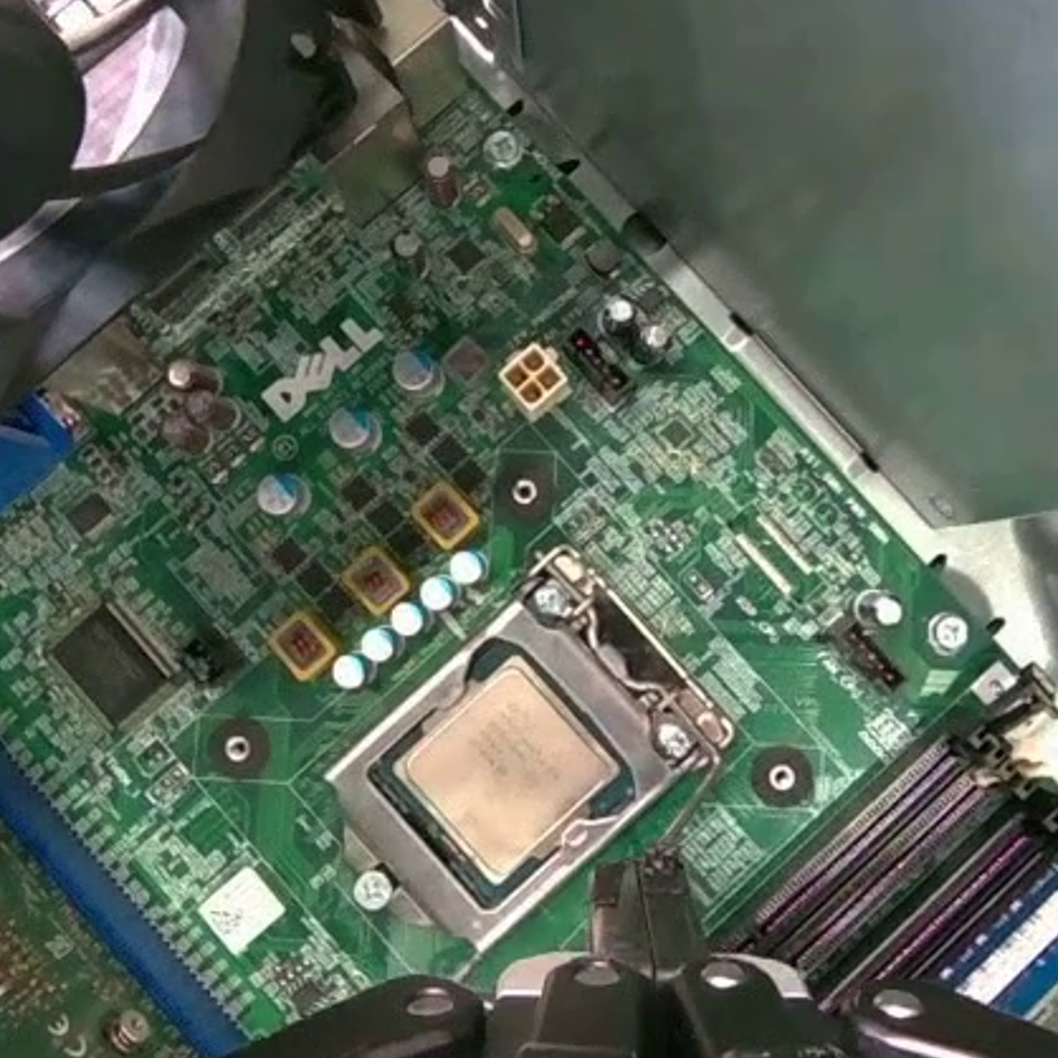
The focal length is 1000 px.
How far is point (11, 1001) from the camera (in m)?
0.152
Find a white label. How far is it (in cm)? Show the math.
Pixel: (239, 909)
Endpoints: (216, 931), (267, 889)
Span in pixels = √((267 - 216)² + (931 - 889)²) = 66 px
Real span ≈ 1.3 cm
Depth = focal length · real span / span in pixels = 1000 · 1.3 / 66 = 19.7 cm
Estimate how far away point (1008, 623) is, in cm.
20.8
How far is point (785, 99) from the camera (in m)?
0.134
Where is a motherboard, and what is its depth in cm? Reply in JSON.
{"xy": [431, 588], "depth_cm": 19.1}
